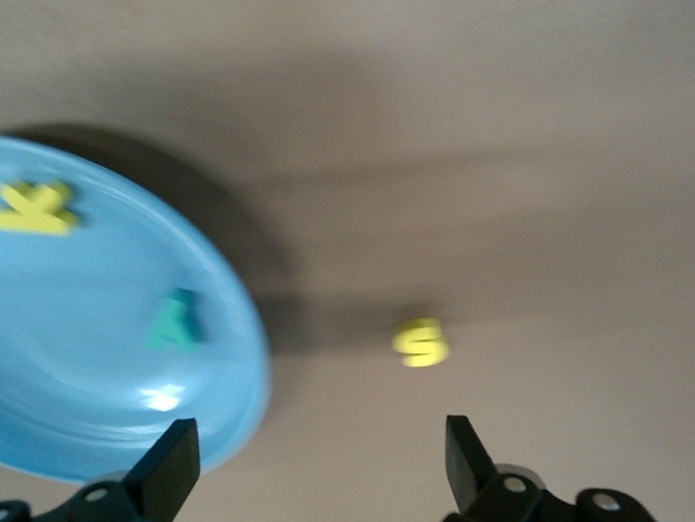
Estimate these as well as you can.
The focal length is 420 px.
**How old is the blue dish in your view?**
Can't tell from the photo.

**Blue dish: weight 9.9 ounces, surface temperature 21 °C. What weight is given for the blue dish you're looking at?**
9.9 ounces

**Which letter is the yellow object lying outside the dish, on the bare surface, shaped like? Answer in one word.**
S

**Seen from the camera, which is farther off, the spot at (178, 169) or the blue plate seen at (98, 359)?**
The blue plate seen at (98, 359).

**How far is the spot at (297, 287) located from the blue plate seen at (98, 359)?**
0.119 meters.

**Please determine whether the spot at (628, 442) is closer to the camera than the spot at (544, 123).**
No.

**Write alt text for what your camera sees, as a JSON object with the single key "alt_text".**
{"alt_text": "Colorful toy letters, some in a blue dish and one on a plain surface, with black gripper fingers at the bottom edge"}

